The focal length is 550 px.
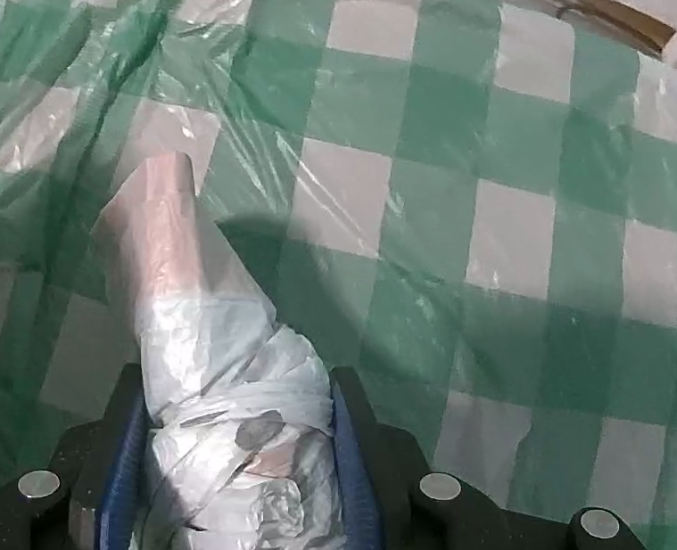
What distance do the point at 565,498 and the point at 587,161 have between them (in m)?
0.11

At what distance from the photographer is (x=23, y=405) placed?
14.2cm

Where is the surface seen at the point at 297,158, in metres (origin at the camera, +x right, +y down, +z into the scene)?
(-0.013, -0.037, 0.171)

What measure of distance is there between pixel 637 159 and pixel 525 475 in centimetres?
11.7

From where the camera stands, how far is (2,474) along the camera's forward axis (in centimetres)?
13.5

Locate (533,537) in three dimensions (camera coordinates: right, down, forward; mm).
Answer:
(32, 40, 75)

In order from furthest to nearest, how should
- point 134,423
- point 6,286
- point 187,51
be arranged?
1. point 187,51
2. point 6,286
3. point 134,423

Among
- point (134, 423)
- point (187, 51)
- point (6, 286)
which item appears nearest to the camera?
point (134, 423)

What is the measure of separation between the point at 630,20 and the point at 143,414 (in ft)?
2.73

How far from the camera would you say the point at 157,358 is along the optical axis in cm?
9.9

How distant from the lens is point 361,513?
0.08 meters

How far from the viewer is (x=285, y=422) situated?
97mm

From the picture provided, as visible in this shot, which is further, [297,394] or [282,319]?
[282,319]

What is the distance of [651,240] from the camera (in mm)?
178

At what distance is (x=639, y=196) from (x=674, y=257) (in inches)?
1.04

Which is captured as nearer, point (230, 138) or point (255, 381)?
point (255, 381)

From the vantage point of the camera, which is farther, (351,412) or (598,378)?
(598,378)

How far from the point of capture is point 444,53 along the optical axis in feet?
0.58

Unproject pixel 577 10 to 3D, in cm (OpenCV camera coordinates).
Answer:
(36.2, -36.8, 67.8)

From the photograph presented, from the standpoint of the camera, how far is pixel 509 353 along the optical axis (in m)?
0.17

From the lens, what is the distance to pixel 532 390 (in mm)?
164

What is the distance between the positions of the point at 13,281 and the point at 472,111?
6.29 inches

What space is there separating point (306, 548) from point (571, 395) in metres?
0.11
